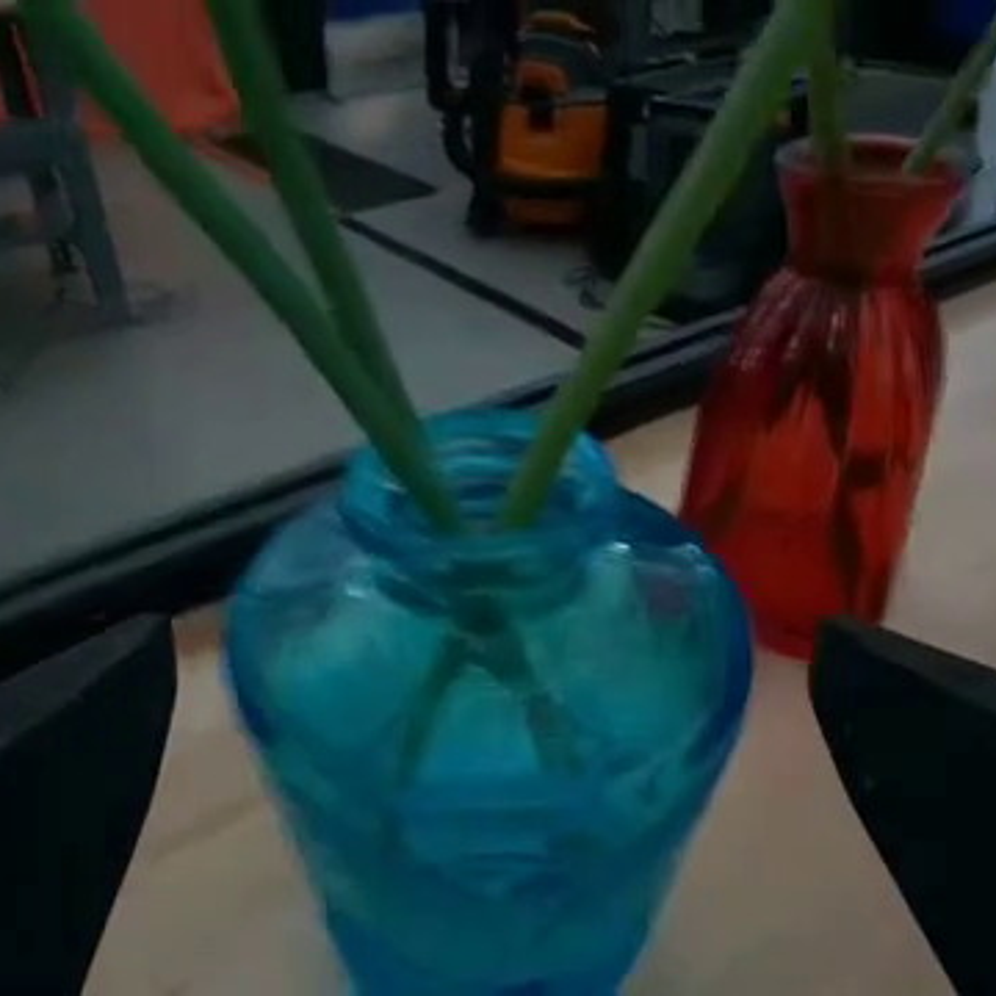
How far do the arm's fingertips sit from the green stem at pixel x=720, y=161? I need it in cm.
6.1
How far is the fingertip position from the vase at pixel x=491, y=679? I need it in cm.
0.4
